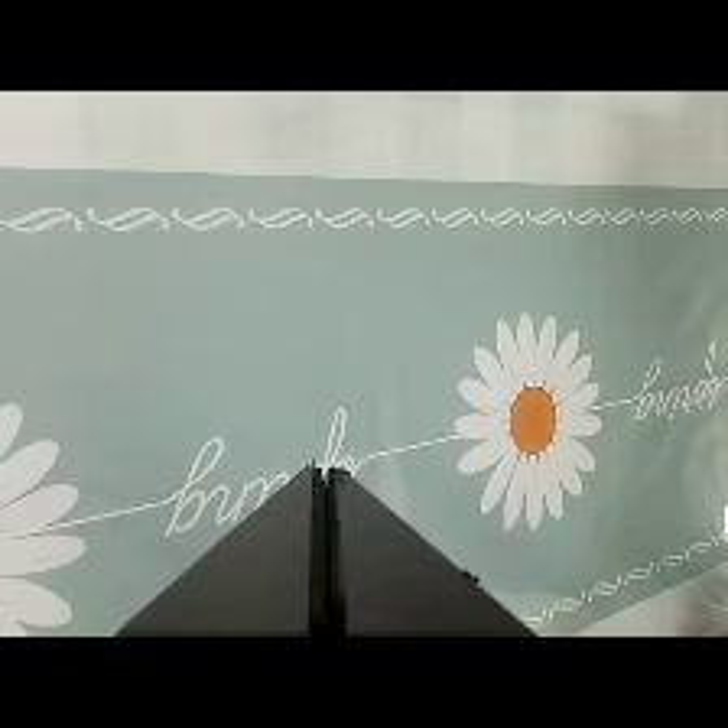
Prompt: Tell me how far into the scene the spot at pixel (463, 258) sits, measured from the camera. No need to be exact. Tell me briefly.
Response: Maybe 407 millimeters.

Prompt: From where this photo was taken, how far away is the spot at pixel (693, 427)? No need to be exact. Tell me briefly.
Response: Depth: 526 millimeters.

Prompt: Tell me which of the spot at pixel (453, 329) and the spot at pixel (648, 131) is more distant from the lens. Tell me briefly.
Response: My answer is the spot at pixel (648, 131).

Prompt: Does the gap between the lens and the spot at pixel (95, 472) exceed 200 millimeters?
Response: yes

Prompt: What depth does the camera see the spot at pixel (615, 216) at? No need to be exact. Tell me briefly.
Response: Around 477 millimeters.

